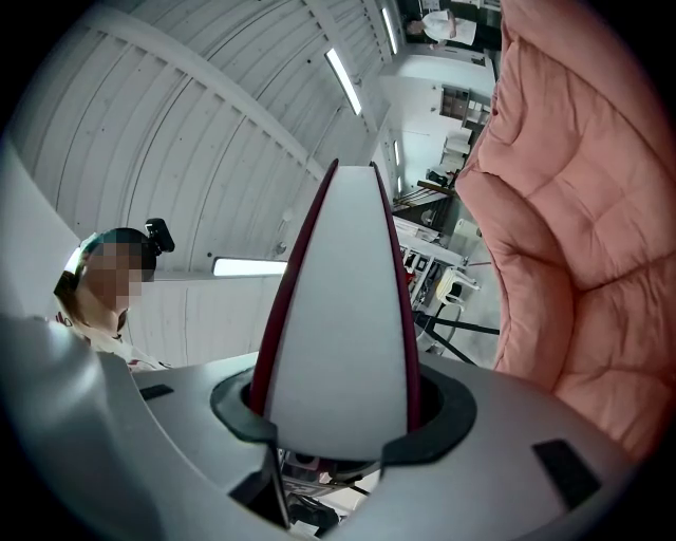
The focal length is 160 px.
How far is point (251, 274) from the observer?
179.6cm

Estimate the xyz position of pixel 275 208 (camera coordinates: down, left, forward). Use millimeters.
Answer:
(-880, 961, 2148)

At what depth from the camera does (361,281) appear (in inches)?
3.26

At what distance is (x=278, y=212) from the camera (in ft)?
7.33

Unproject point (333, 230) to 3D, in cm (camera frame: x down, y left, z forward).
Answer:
(-2.4, 0.5, 9.8)

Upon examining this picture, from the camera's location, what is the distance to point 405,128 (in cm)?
324.9

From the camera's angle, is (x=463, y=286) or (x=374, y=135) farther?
(x=374, y=135)

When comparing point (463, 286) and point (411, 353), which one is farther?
point (463, 286)

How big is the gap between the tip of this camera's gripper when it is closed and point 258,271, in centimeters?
204.8

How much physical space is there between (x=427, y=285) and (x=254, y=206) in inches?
129.28

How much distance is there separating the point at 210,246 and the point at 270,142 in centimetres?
147.4

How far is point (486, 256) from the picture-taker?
5.252 ft

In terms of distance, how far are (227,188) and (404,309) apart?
208.1cm

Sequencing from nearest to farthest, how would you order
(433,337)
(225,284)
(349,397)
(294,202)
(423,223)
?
(349,397) < (433,337) < (225,284) < (294,202) < (423,223)

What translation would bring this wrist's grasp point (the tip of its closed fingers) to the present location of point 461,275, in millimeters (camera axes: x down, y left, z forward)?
(23, -1448, 1544)

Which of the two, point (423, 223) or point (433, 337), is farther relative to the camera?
point (423, 223)

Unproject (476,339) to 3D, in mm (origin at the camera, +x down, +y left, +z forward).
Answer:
(673, -1290, 1167)

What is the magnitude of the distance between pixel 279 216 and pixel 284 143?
3.394 ft

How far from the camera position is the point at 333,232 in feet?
0.32

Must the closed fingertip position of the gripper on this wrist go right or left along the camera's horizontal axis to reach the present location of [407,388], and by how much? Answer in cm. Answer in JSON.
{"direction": "right", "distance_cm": 3.6}

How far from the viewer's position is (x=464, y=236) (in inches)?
81.75

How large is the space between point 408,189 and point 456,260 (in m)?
4.01

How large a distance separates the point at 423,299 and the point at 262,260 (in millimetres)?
2936

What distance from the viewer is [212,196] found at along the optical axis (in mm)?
1326

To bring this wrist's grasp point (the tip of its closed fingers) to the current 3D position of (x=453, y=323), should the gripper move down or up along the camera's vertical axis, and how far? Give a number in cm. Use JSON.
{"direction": "down", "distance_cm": 33.2}

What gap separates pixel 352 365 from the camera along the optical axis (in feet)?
0.20

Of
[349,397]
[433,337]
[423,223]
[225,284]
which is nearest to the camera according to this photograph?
[349,397]
